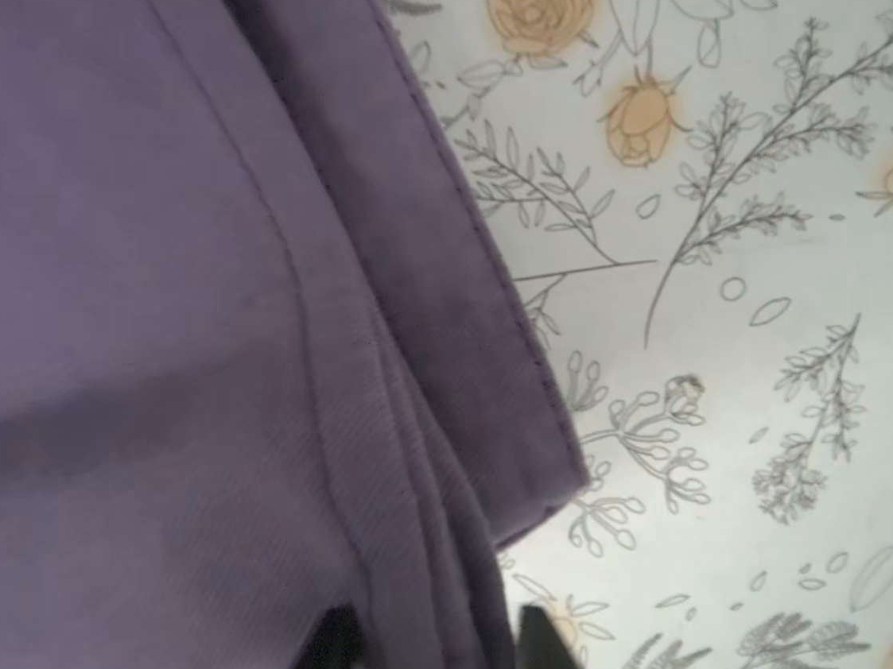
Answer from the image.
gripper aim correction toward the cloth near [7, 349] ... Left 93 millimeters; up 33 millimeters.
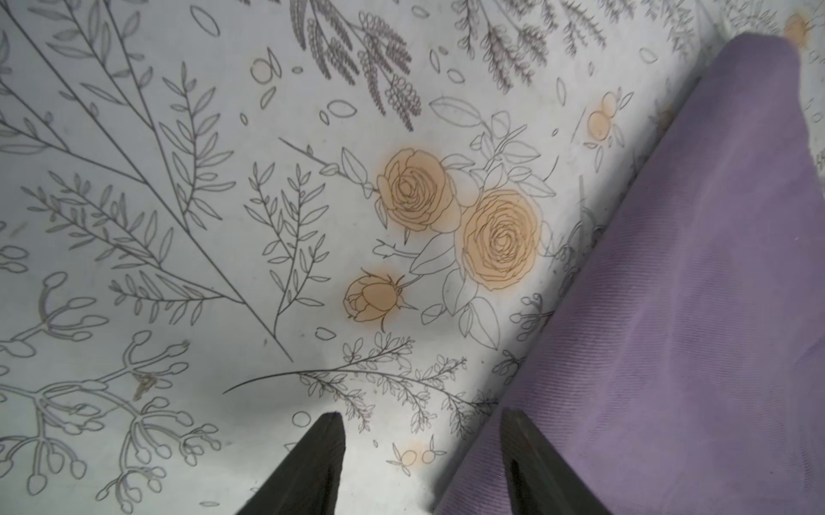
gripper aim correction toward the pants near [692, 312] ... Right 132 millimeters; up 4 millimeters.
